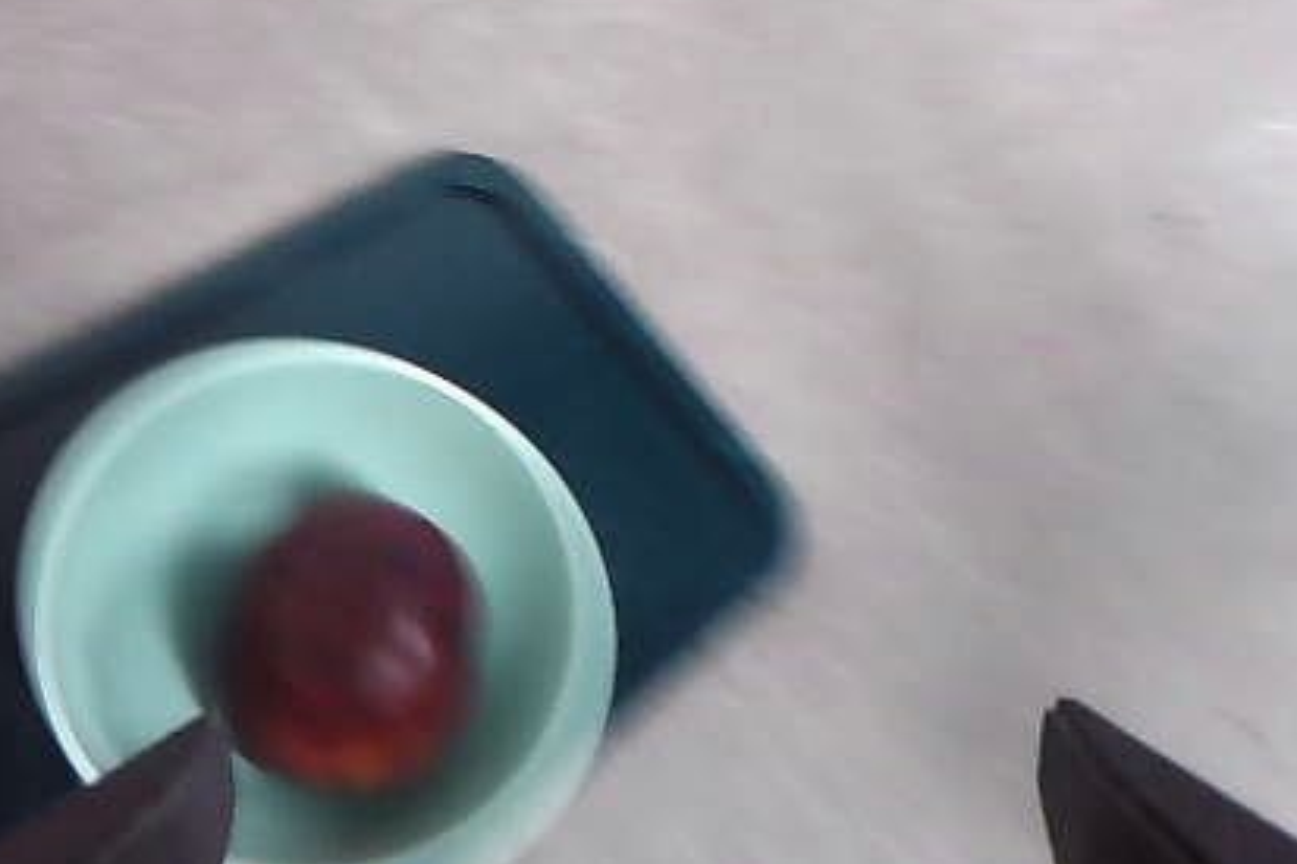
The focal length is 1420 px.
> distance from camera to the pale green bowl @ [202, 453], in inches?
13.4 in
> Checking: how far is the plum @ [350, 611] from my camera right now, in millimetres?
314 mm
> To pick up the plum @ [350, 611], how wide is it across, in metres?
0.054 m
